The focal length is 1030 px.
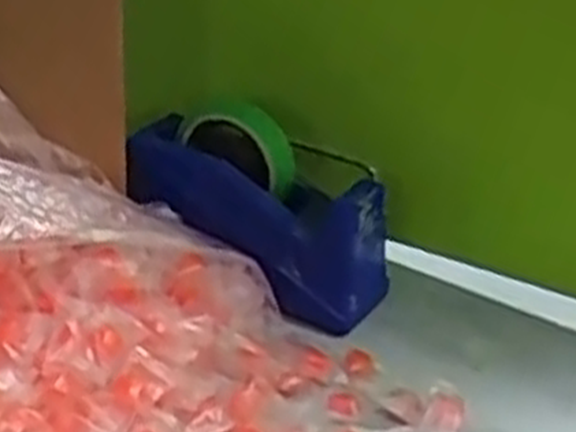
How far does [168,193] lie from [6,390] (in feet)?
0.733

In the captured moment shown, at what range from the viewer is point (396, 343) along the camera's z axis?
0.764 metres

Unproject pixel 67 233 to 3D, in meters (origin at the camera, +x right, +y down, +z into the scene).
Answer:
(-0.142, 0.011, 0.661)

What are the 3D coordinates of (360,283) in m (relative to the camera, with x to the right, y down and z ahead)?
(0.053, 0.050, 0.759)

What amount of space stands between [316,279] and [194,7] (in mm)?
293

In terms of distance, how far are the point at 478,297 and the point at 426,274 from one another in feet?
0.155

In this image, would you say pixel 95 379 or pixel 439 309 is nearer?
pixel 95 379

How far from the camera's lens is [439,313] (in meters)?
0.794

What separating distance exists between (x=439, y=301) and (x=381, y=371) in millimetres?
130

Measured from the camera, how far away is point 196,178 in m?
0.769

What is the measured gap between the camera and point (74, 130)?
29.33 inches

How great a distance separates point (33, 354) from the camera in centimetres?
62.3

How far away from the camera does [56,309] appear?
644mm

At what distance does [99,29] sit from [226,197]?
0.157 m

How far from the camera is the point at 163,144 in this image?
30.53 inches

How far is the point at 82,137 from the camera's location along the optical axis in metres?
0.746

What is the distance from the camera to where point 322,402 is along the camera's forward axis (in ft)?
2.178

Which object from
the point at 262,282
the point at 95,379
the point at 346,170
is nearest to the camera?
the point at 95,379

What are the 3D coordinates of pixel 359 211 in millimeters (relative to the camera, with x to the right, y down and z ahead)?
(51, -3, 738)

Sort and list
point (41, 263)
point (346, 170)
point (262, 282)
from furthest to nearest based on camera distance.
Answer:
point (346, 170) > point (262, 282) > point (41, 263)

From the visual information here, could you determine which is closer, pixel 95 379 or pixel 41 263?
pixel 95 379

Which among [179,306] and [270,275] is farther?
[270,275]

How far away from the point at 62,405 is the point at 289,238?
0.747 feet
